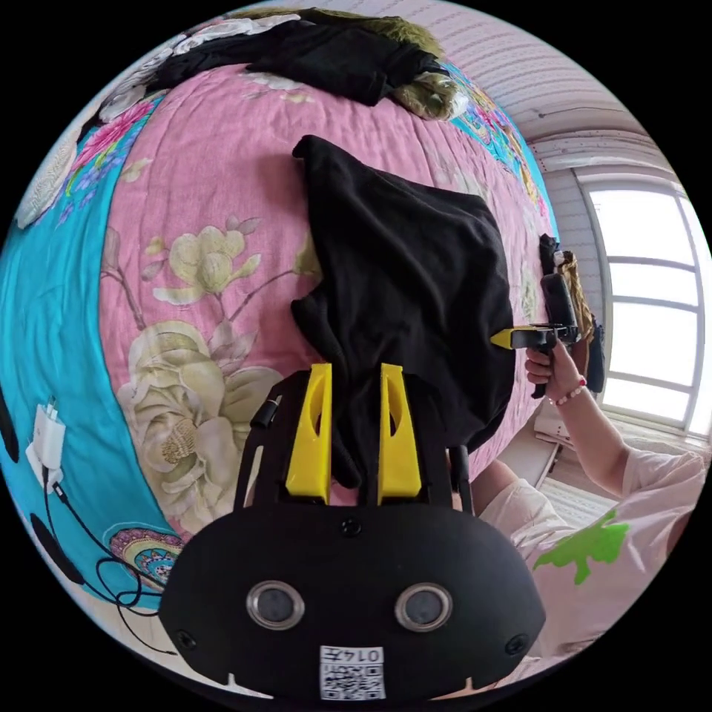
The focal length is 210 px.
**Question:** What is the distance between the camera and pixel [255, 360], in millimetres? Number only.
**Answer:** 183

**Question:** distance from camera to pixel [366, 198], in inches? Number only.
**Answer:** 7.0

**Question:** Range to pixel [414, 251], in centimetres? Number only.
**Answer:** 21.5

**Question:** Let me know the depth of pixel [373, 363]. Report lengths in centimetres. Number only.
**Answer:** 22.2

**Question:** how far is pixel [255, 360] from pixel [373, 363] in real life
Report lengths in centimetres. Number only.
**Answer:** 12.0

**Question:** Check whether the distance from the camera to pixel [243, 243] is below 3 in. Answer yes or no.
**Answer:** no

